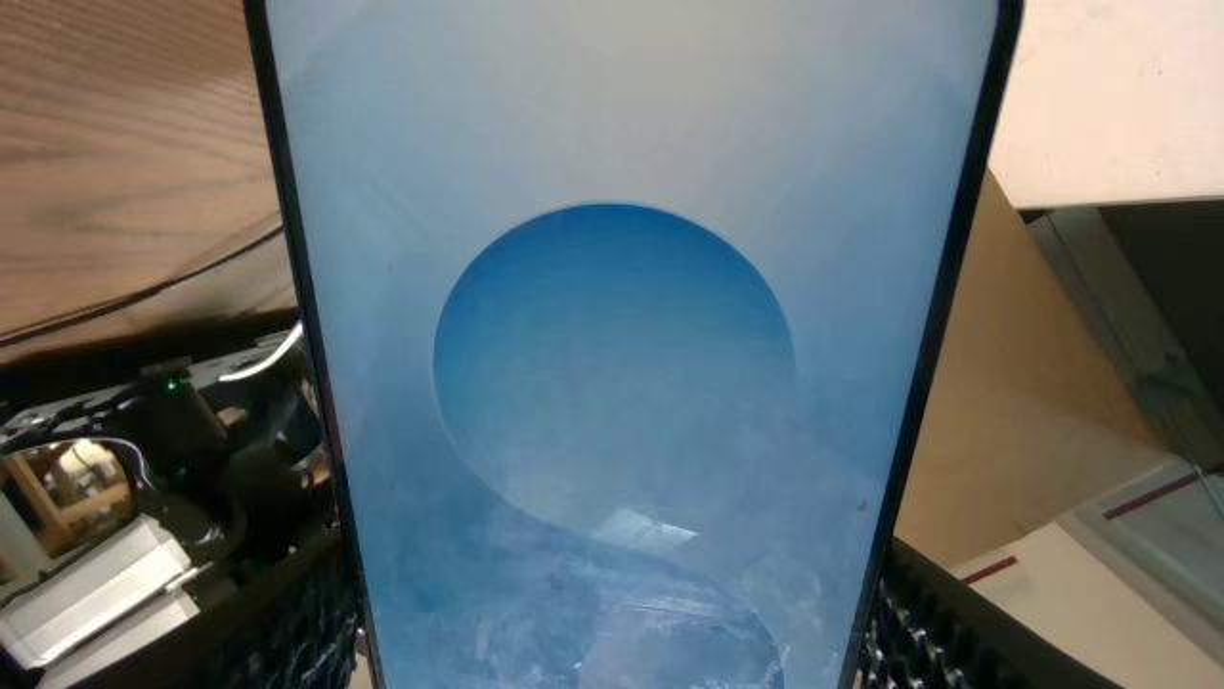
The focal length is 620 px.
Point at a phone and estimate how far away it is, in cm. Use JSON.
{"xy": [632, 194], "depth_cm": 6.8}
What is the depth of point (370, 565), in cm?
8.7
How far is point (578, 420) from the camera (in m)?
0.078
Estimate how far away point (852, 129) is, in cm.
6.5
